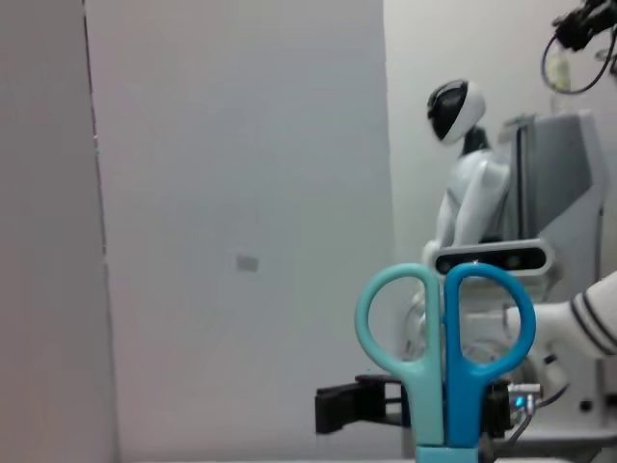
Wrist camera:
[request] Between pixel (508, 111) and pixel (525, 276), which is nearer the lens?
[reply] Pretty sure it's pixel (525, 276).
[request] Depth to pixel (377, 311), please. Round it.
[reply] 81 centimeters.
[request] From where this photo was taken, how far away is pixel (130, 224)? Round it.
[reply] Looks like 81 centimeters.
[request] Looking at this photo, what's the depth of pixel (565, 96)? Round it.
[reply] Its depth is about 200 centimeters.
[request] If I drew a straight line from pixel (508, 111) to pixel (130, 224), how long would it be? Round it.
[reply] About 237 centimeters, straight-line.
[request] Say the depth of pixel (257, 283). Round it.
[reply] 81 centimeters or so.
[request] How far back from the lens is pixel (250, 294)? Round it.
[reply] I'd estimate 82 centimeters.
[request] What distance is there between pixel (377, 311) and pixel (525, 276)? Round it.
[reply] Approximately 130 centimeters.
